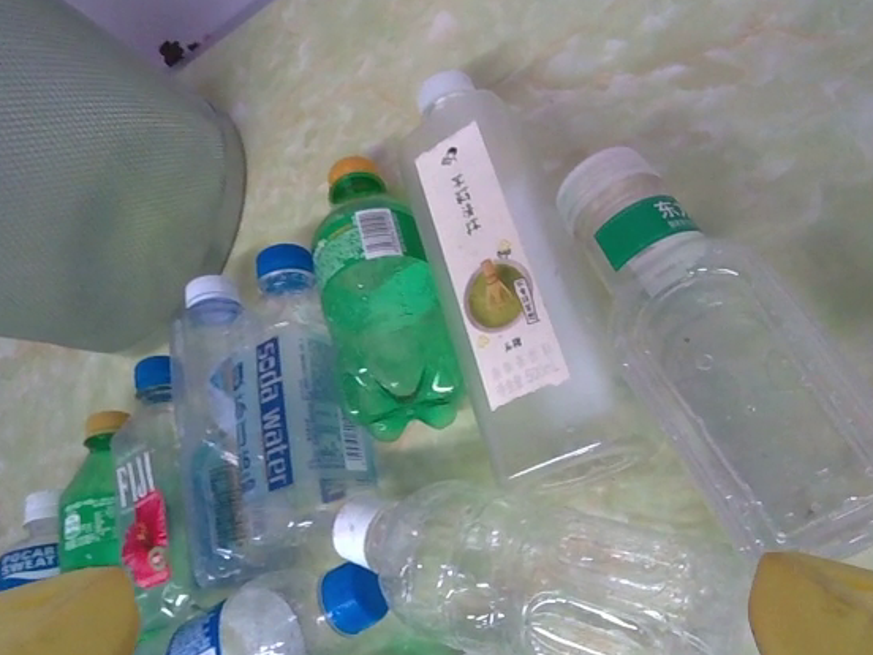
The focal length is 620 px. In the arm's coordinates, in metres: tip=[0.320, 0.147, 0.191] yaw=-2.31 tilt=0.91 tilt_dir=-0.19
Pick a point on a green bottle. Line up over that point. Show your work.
Green bottle: at (378, 318)
Where the gripper would land: (693, 560)
Error right in the picture ≈ -0.106 m
Error up in the picture ≈ 0.103 m
Picture right, in the arm's axes = (cos(yaw), sin(yaw)) = (cos(-2.31), sin(-2.31)) = (-0.674, -0.739)
Picture up, in the arm's axes = (-sin(yaw), cos(yaw)) = (0.739, -0.674)
Move = error right * picture right + error up * picture up = -0.106 * (-0.674, -0.739) + 0.103 * (0.739, -0.674) = (0.148, 0.009) m
Target = tip + move = (0.320, 0.147) + (0.148, 0.009) = (0.468, 0.156) m
Distance to move = sqrt(0.148^2 + 0.009^2) = 0.148 m
Lined up before moving (within 0.02 m)? 0.148 >= 0.02, so no
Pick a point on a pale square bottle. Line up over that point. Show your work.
Pale square bottle: at (497, 302)
Where the gripper would land: (693, 560)
Error right in the picture ≈ -0.049 m
Error up in the picture ≈ 0.096 m
Picture right, in the arm's axes = (cos(yaw), sin(yaw)) = (cos(-2.31), sin(-2.31)) = (-0.674, -0.739)
Picture up, in the arm's axes = (-sin(yaw), cos(yaw)) = (0.739, -0.674)
Move = error right * picture right + error up * picture up = -0.049 * (-0.674, -0.739) + 0.096 * (0.739, -0.674) = (0.104, -0.028) m
Target = tip + move = (0.320, 0.147) + (0.104, -0.028) = (0.424, 0.119) m
Distance to move = sqrt(0.104^2 + (-0.028)^2) = 0.108 m
Lined up before moving (within 0.02 m)? 0.108 >= 0.02, so no
